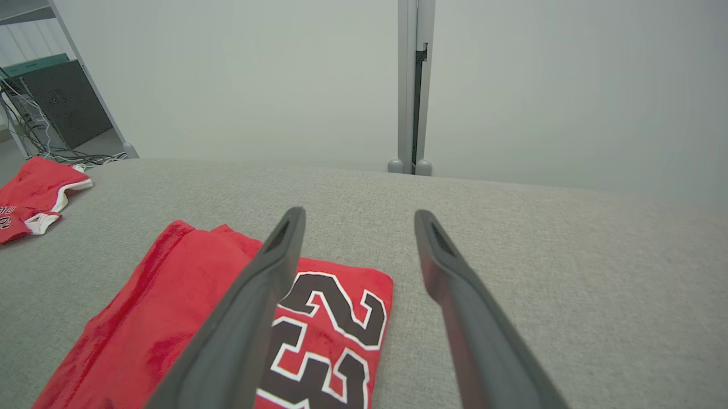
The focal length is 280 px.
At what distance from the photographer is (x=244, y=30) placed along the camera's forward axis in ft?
2.05

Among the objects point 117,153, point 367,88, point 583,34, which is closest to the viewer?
point 583,34

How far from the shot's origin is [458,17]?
1.652 feet

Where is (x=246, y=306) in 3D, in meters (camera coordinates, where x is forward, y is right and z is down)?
(0.065, -0.028, 0.025)

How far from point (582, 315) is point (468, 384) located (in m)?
0.21

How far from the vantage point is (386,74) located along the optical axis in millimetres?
595

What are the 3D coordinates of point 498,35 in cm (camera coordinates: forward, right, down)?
(50.2, 25.1, -30.5)

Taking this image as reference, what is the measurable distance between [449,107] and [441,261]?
58.8cm

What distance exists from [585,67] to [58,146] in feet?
8.04

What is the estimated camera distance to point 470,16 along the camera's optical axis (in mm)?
498

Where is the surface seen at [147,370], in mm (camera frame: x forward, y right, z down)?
(154, -124, 98)

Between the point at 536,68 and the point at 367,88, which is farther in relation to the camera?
the point at 367,88

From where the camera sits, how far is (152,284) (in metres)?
0.22

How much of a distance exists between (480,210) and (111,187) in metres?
0.56

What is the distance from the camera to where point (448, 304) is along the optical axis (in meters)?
0.07

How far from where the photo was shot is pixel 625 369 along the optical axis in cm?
17.3

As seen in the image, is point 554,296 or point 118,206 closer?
point 554,296

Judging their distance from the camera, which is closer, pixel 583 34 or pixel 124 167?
pixel 583 34

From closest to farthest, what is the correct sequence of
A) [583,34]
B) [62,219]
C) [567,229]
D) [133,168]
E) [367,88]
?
[567,229] → [62,219] → [583,34] → [133,168] → [367,88]

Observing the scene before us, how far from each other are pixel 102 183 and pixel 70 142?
1765 millimetres

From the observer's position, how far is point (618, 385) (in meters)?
0.17

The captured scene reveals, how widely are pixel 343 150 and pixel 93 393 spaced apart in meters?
0.64

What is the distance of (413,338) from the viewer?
0.20 meters
